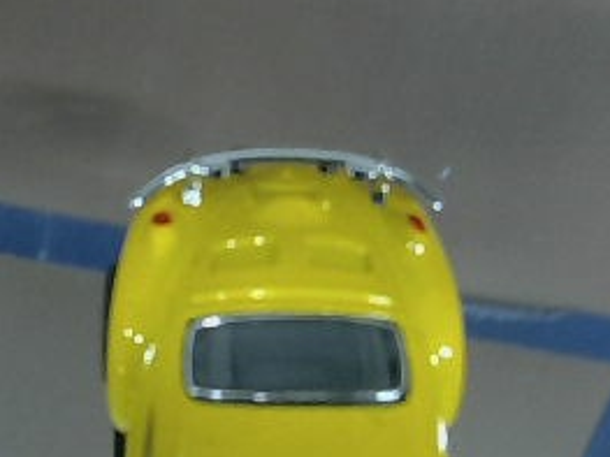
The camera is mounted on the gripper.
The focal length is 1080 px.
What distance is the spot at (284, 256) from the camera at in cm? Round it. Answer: ~13 centimeters
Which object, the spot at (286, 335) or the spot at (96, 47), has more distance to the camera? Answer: the spot at (96, 47)
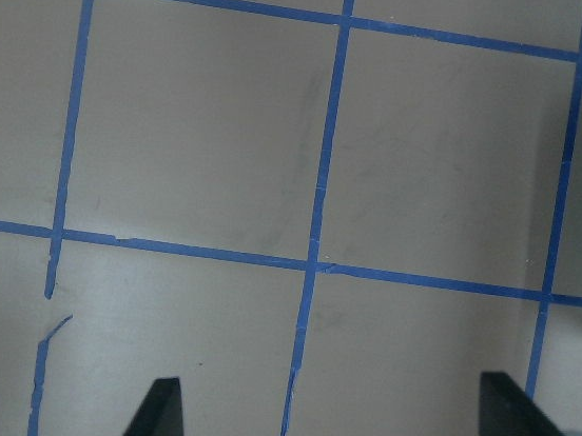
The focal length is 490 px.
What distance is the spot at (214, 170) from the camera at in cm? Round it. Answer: ~47 centimeters
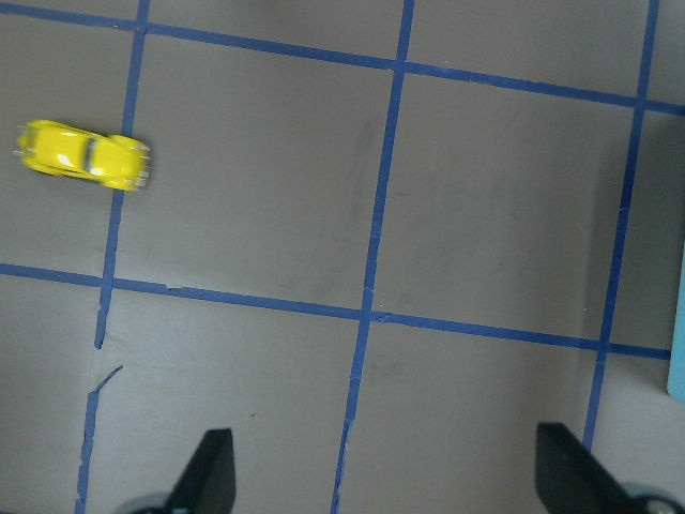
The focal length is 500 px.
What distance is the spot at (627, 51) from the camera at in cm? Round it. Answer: ~47 centimeters
